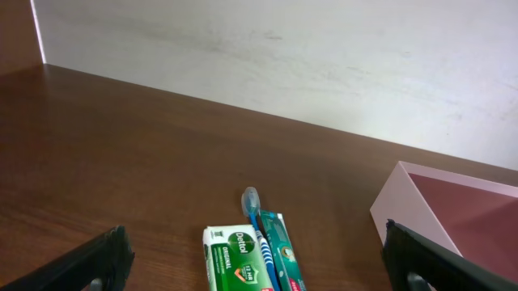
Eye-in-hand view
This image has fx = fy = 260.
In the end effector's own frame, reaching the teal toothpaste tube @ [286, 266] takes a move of 2.8 cm right, 15.3 cm down and 11.3 cm forward.
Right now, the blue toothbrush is 23.8 cm from the gripper tips.
